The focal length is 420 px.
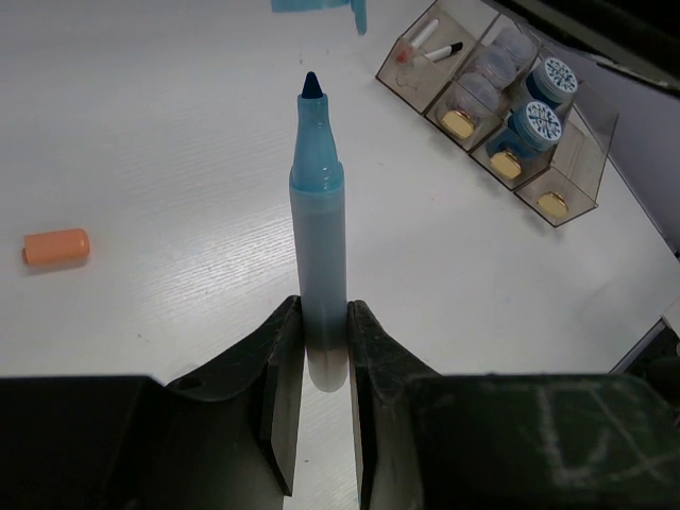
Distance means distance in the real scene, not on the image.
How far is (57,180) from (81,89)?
95mm

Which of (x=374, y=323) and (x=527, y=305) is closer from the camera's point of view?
(x=374, y=323)

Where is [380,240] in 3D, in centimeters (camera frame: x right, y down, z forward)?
(4.0, -2.2, 44.3)

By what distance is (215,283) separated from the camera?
35.9cm

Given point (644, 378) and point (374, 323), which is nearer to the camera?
point (374, 323)

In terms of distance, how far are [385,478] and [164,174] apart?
394 millimetres

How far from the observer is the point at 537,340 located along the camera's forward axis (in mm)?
482

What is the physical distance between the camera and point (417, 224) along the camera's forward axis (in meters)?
0.471

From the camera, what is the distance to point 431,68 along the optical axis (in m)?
0.490

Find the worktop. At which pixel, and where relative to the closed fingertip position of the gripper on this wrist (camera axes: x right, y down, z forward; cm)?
(159, 138), offset (-16.5, -13.0, 23.5)

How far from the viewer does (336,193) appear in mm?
106

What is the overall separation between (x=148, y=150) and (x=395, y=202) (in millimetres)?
257

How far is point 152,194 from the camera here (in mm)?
364

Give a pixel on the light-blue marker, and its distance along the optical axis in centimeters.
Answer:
(319, 234), 11.0 centimeters

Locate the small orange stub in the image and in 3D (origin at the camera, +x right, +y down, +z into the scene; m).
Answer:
(54, 247), at (-0.214, -0.010, 0.305)

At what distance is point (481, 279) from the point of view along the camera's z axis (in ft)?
1.577

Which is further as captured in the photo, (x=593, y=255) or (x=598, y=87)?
(x=598, y=87)

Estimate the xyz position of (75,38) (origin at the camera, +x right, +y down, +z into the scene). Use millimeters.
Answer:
(-251, -209, 386)

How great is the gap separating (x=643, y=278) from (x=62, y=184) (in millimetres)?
730

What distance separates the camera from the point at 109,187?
351 millimetres

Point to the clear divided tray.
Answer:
(582, 159)
